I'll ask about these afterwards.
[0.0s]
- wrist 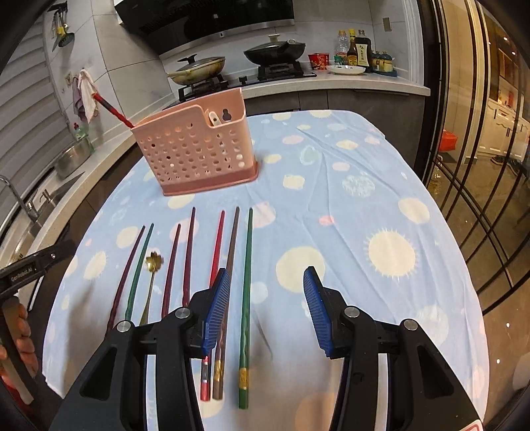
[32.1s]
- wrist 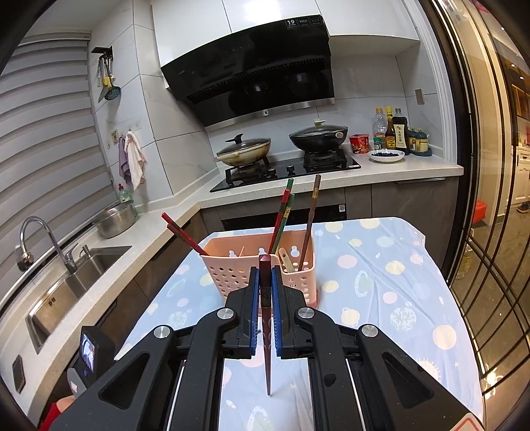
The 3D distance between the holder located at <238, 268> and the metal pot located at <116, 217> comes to 88 cm.
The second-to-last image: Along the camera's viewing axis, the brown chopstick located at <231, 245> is 25 cm out.
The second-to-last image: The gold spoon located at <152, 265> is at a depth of 24 cm.
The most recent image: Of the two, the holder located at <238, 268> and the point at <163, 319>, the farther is the point at <163, 319>.
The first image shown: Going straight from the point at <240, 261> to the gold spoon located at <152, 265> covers 12 cm.
